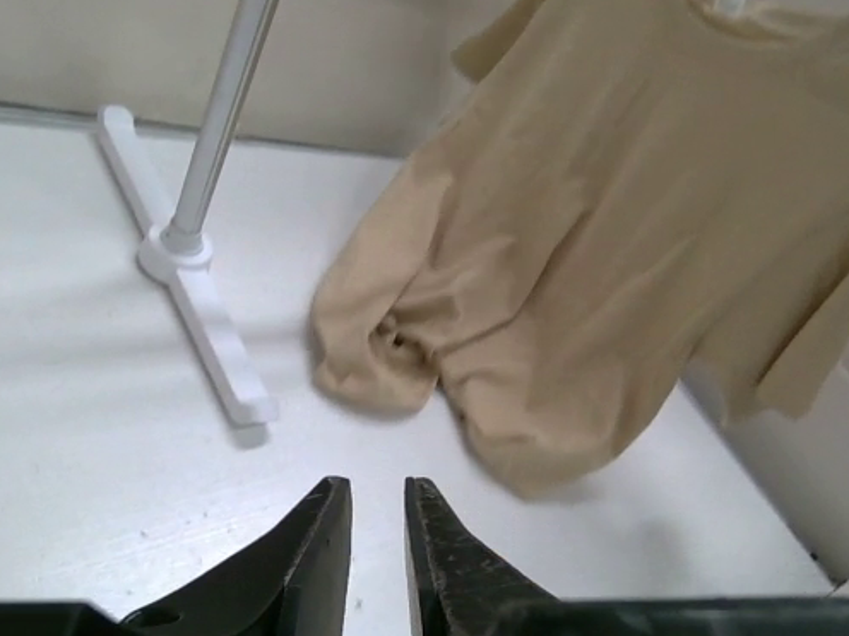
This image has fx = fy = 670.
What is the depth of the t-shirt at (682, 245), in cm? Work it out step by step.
Real size ≈ 42.6 cm
Edges: (456, 113), (848, 342)
Apparent size = √((848 − 456)² + (342 − 113)²) = 454 px
Depth = focal length × real size / apparent size = 670 × 42.6 / 454 = 62.9 cm
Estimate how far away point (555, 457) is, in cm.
61.0
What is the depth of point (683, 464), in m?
0.76
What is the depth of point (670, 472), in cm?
73.3
